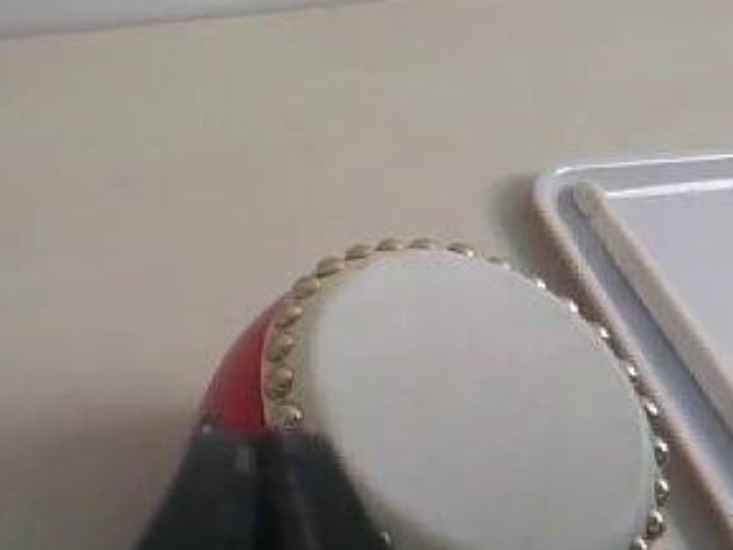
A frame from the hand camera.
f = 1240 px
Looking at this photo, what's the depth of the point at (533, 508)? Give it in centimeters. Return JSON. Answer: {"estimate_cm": 34.4}
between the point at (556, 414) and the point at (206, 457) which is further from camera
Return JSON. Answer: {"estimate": "point at (556, 414)"}
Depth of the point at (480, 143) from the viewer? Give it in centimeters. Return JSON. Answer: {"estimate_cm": 60.9}
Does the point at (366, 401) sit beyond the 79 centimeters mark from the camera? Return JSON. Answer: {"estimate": false}
